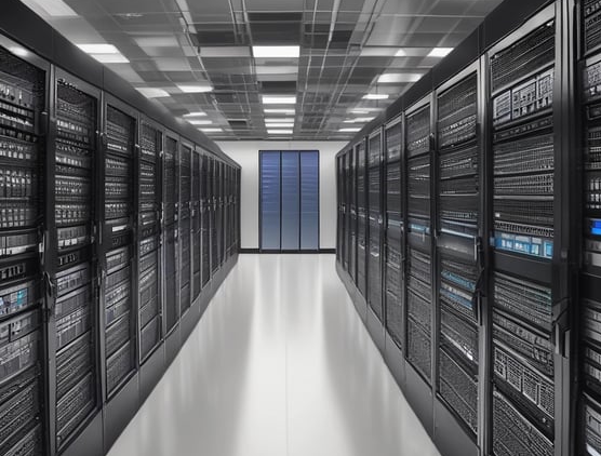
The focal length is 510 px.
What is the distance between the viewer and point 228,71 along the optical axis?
622 cm

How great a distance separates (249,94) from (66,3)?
144 inches

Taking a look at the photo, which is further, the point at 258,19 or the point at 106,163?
the point at 258,19

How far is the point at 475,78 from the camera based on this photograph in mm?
2264

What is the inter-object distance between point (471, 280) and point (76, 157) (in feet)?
6.21

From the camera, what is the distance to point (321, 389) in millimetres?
3652

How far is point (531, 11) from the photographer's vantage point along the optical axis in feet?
5.42

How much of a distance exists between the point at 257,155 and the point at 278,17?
8.88 m

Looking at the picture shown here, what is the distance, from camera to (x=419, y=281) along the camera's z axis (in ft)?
10.7

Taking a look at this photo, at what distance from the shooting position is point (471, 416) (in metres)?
2.30

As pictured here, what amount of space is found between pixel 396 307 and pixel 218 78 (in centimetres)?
399

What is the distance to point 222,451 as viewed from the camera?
2.69 meters

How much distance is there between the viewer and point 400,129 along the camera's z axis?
378 centimetres

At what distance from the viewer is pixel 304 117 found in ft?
31.3

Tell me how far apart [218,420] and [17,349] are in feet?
5.04

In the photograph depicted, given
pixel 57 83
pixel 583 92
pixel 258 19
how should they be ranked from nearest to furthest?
pixel 583 92 < pixel 57 83 < pixel 258 19

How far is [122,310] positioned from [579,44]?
2.66 metres

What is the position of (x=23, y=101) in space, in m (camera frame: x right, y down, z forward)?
(-0.99, -0.45, 1.84)

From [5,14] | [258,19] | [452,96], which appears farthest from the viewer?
[258,19]

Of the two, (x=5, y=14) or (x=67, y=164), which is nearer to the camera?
(x=5, y=14)

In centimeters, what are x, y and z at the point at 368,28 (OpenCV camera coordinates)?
(61, -179, 467)

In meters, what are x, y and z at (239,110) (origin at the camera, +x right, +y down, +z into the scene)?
(-1.04, -2.00, 8.82)
